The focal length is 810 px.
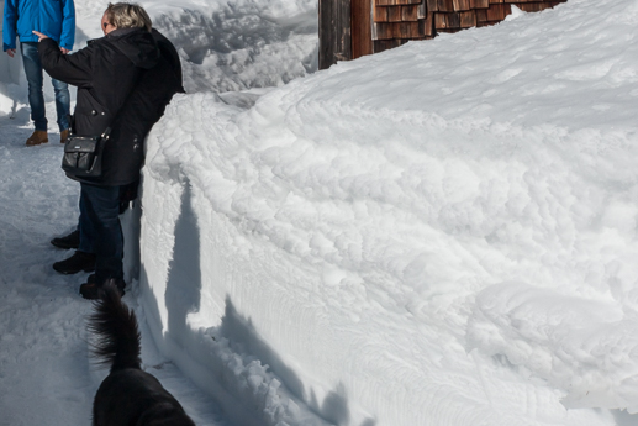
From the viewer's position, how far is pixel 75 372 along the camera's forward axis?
445 centimetres

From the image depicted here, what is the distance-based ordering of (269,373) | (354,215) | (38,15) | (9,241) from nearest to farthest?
(354,215), (269,373), (9,241), (38,15)

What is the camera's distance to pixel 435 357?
2717mm

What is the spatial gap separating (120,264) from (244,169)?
1738 millimetres

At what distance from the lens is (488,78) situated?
310 cm

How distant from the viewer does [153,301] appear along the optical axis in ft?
16.7

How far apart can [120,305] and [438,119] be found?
187cm

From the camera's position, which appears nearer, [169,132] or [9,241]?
[169,132]

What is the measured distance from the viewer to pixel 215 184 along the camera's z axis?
4.09 m

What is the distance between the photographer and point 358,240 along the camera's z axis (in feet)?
9.80

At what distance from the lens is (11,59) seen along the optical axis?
11.2 meters

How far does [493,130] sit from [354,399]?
3.87 ft

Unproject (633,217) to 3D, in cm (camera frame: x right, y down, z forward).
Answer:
(82, 1, 209)

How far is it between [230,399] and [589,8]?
2.46 m

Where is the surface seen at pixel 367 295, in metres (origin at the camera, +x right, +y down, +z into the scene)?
(0.18, 0.30, 3.01)

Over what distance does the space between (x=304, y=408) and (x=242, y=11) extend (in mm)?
8313

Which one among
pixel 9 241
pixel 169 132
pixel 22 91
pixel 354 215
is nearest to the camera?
pixel 354 215

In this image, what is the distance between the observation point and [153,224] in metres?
5.09

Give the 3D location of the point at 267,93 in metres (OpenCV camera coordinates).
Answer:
(-0.29, -0.66, 4.43)

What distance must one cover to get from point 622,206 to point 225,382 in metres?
2.32

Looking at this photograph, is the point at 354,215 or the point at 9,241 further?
the point at 9,241

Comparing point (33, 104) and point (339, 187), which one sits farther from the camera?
point (33, 104)

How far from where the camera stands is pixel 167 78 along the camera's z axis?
16.3 ft
